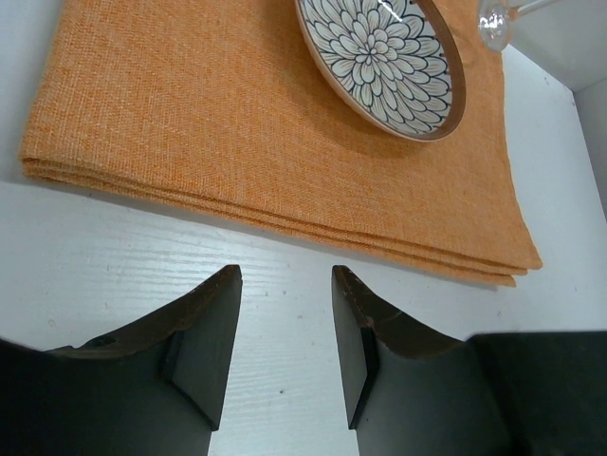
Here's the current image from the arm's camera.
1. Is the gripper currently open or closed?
The gripper is open.
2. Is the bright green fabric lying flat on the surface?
The fabric is orange, and it lies flat.
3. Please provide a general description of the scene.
Layered orange fabric lies on a white surface, with a round, bowl-like dish bearing a black and white petal pattern resting on it. Part of a clear, shiny object is visible near the upper right corner. Two dark gripper fingers extend into view from the bottom.
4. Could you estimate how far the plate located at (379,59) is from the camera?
Approximately 35.2 centimeters
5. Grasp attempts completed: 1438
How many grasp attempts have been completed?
1438 grasp attempts
